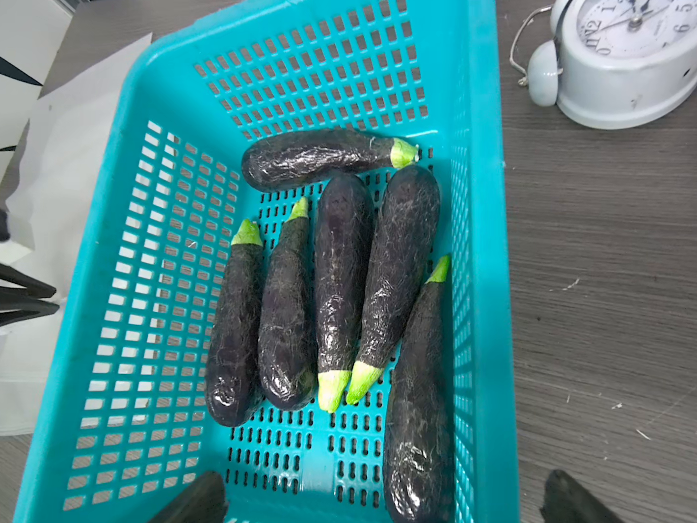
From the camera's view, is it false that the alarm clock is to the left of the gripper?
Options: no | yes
yes
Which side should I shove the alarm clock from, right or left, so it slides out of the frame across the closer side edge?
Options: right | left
left
